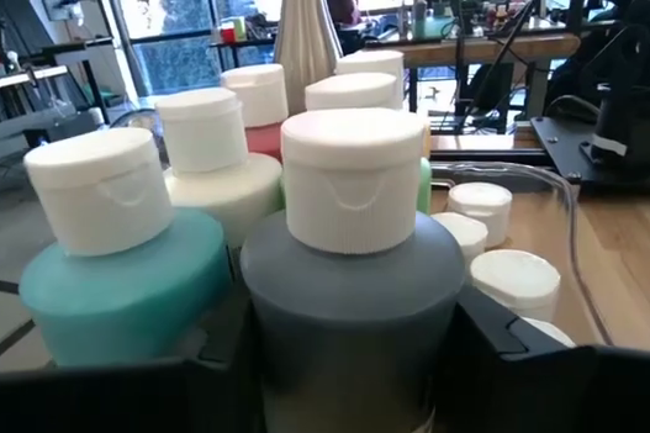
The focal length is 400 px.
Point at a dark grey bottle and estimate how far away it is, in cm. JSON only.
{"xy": [355, 309], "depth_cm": 7.2}
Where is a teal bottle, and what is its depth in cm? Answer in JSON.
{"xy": [120, 285], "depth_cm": 8.3}
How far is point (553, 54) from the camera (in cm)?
131.9
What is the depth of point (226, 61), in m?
4.374
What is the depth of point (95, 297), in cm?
8.1
